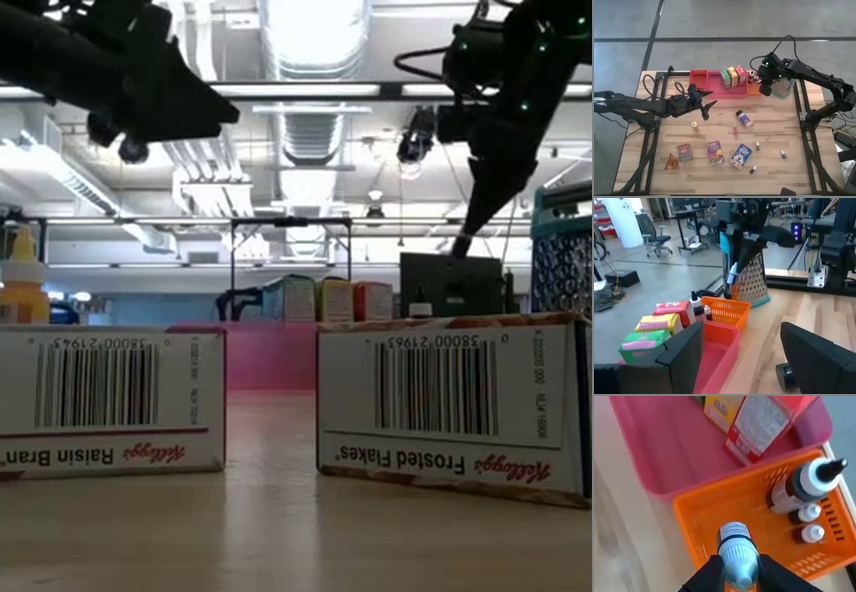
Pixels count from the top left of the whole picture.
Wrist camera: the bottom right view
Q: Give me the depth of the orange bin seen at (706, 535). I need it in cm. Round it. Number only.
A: 27
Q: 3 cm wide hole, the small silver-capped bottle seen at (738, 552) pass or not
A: Yes.
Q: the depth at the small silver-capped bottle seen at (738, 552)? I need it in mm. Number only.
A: 103
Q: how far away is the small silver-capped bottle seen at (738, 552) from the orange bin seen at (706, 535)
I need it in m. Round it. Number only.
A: 0.17
